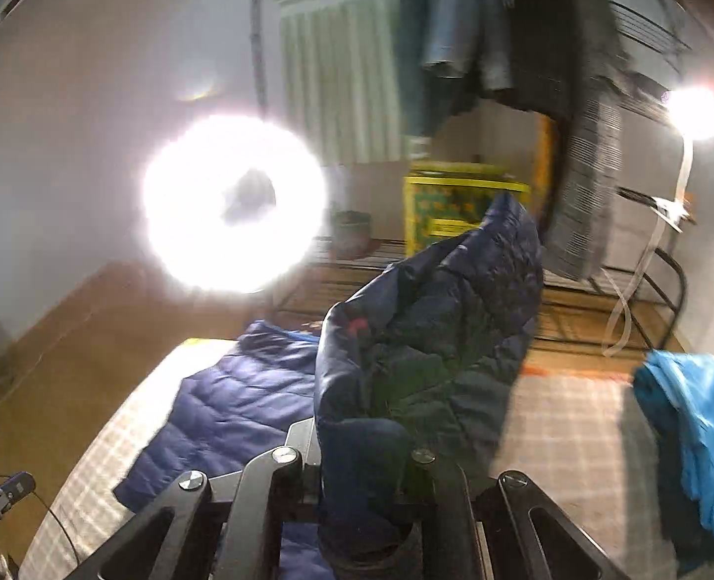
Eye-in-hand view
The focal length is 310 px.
Where along the depth axis is the spot at (152, 468), counting from the camera, in inches?
Answer: ~8.6 inches
camera to the spot at (208, 132) longer than camera to the spot at (491, 518)?
Answer: yes
How far is the spot at (491, 518) to the spot at (569, 439), in inches?
Answer: ~12.1 inches
Need depth of the spot at (569, 439) from the camera. In inches, please.
Answer: ~10.0 inches
Depth of the spot at (596, 428) from the viewer, in inches?
Answer: ~10.1 inches
